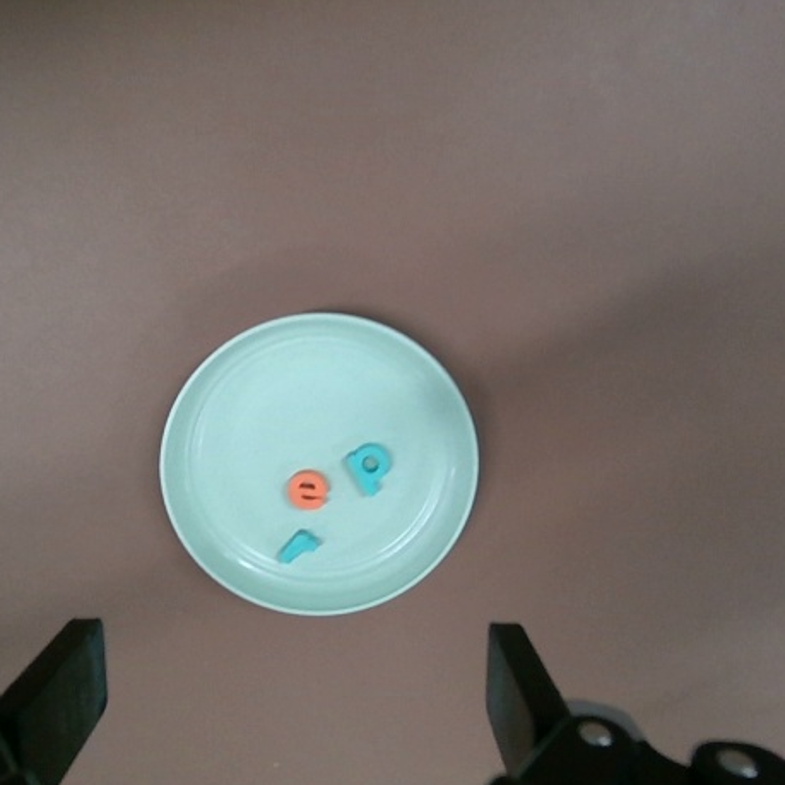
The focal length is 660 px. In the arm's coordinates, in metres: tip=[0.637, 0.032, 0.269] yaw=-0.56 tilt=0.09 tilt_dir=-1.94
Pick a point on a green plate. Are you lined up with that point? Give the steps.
Green plate: pixel (301, 390)
Going straight down, the gripper lands at: (318, 408)
Error right in the image: about -0.010 m
Error up in the image: about 0.012 m
Image right, in the arm's axes = (cos(yaw), sin(yaw)) = (cos(-0.56), sin(-0.56)) = (0.847, -0.531)
Image up, in the arm's axes = (-sin(yaw), cos(yaw)) = (0.531, 0.847)
Move = error right * image right + error up * image up = -0.010 * (0.847, -0.531) + 0.012 * (0.531, 0.847) = (-0.002, 0.015) m
New position = tip + move = (0.637, 0.032) + (-0.002, 0.015) = (0.635, 0.047) m
Length of the move = sqrt((-0.002)^2 + 0.015^2) = 0.015 m
Lined up (within 0.02 m)? 0.015 < 0.02, so yes
